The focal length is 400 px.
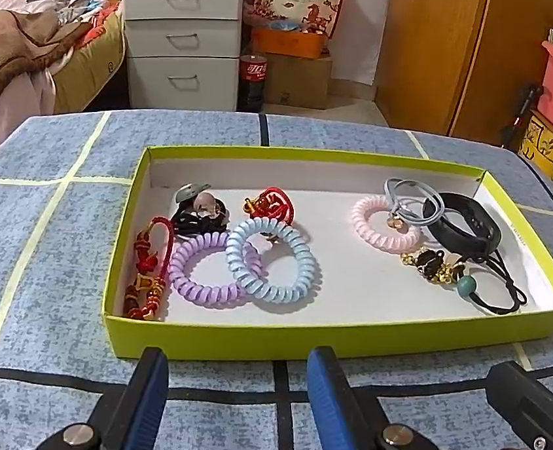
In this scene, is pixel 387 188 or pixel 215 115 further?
pixel 215 115

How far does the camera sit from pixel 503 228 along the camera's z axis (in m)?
0.284

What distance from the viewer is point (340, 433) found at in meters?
0.079

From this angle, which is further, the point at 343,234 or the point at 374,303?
the point at 343,234

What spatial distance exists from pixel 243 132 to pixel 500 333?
0.867 ft

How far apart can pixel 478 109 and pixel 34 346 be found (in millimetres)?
1145

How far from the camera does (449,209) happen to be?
0.307m

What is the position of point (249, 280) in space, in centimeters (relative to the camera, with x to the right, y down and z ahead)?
(-1.4, 3.0, 21.5)

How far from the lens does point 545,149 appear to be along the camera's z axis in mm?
894

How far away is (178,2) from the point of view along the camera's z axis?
109.0 centimetres

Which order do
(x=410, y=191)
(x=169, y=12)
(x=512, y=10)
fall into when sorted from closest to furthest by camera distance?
1. (x=410, y=191)
2. (x=512, y=10)
3. (x=169, y=12)

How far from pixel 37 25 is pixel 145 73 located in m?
0.411

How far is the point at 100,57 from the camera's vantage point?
1033 mm

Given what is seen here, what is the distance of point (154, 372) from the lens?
0.097 m

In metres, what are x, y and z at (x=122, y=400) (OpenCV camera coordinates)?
(-0.036, 0.041, 0.083)

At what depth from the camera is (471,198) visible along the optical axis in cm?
32.0

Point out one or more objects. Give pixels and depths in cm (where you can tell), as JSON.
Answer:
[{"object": "red tie", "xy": [271, 203]}, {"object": "cloth-covered table", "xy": [46, 262], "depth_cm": 21.5}, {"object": "purple coil band", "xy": [199, 272]}, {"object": "shallow lime-green box", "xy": [334, 337]}, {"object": "blue coil band", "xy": [275, 265]}, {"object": "pink coil band", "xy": [379, 223]}]

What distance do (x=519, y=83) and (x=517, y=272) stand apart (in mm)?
936
